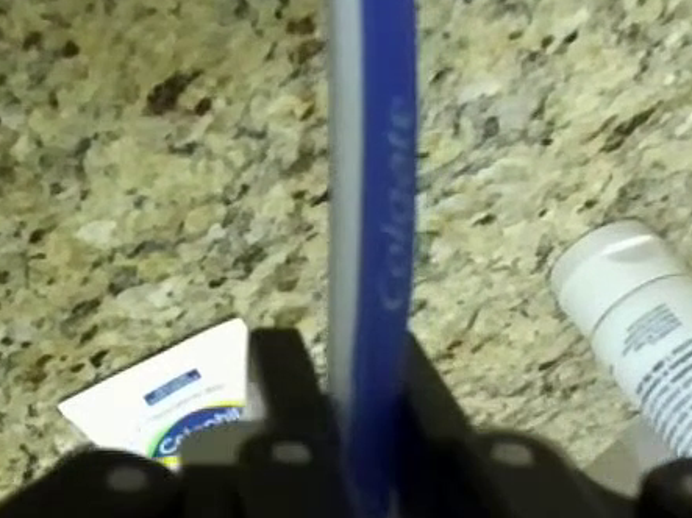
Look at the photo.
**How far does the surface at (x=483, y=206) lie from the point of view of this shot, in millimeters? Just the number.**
349

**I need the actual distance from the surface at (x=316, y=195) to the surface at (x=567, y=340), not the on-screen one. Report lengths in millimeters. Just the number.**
160

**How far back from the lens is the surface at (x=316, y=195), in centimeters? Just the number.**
30.9

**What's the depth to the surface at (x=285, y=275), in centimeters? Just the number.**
32.9

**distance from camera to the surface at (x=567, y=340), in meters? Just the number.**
0.435

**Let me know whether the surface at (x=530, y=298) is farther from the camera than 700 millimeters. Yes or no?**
no

